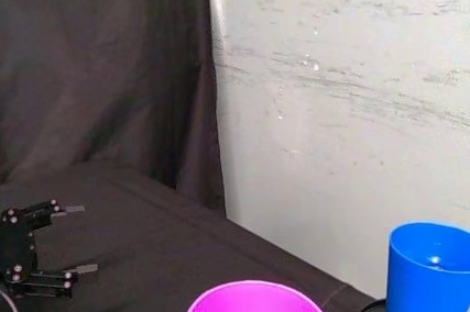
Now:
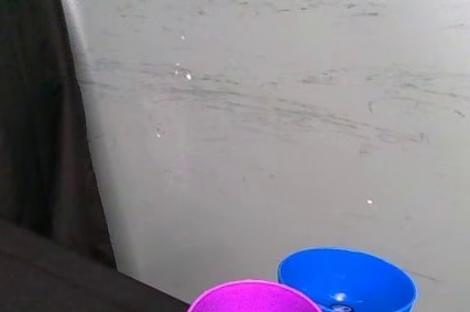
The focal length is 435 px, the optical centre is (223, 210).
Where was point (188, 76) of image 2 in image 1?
[316, 67]
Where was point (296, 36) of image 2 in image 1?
[424, 38]
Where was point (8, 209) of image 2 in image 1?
[146, 169]
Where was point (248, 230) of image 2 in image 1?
[352, 210]
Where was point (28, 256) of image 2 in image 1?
[171, 208]
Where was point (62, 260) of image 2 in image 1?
[198, 214]
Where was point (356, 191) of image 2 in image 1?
[462, 184]
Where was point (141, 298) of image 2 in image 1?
[264, 251]
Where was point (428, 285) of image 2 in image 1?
out of view
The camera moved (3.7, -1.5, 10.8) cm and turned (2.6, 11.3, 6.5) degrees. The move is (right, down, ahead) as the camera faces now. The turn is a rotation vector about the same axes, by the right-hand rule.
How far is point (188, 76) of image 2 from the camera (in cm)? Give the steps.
Match in image 1: (316, 67)
Lens distortion: small
With the camera's turn undone = (316, 67) rotated by (-2.6, -11.3, -6.5) degrees = (213, 87)
Disparity in x = 213 - 188 = 25 px
Pixels from centre = 213 - 223 = -10 px
Depth = (focal length * move right - pixels from centre * move ahead) / disparity = (435 * 3.7 - (-10) * 10.8) / 25 = (1609.5 - (-108)) / 25 = 1717.5 / 25 = 68.7 cm
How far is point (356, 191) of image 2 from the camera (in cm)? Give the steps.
Match in image 1: (462, 184)
Lens distortion: small
With the camera's turn undone = (462, 184) rotated by (-2.6, -11.3, -6.5) degrees = (357, 185)
Disparity in y = 185 - 191 = -6 px, too small to triangulate
Depth by eye: about 59.6 cm
